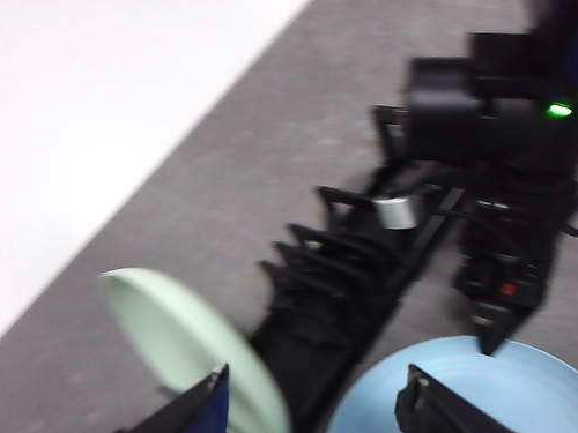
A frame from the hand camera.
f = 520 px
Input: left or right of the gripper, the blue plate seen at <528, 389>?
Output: Hmm, right.
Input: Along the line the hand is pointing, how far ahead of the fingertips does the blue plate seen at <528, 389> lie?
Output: Around 21.5 cm to go.
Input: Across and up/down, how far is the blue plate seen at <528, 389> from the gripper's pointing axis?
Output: It's 15.3 cm to the right and 13.8 cm down in the gripper's frame.
